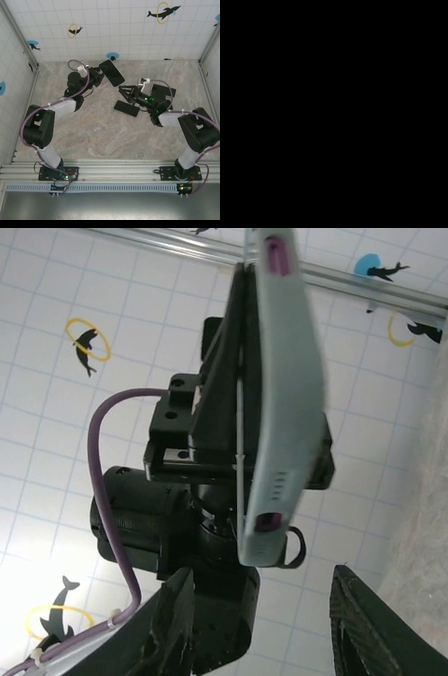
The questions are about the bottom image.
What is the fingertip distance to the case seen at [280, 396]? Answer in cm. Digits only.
5.5
